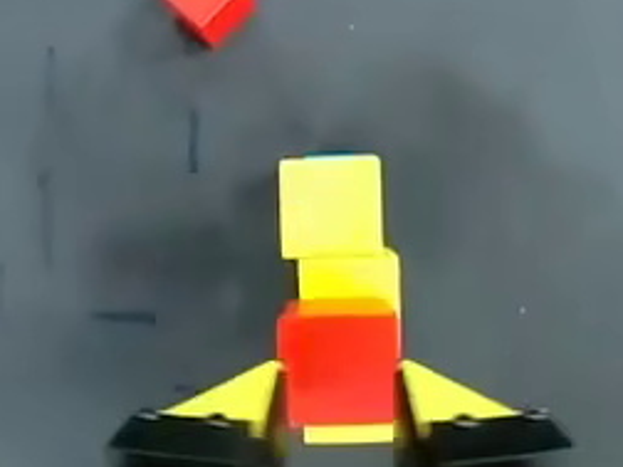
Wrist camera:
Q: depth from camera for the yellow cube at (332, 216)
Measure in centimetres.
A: 15.5 centimetres.
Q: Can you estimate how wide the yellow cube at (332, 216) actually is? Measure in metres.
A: 0.030 metres wide.
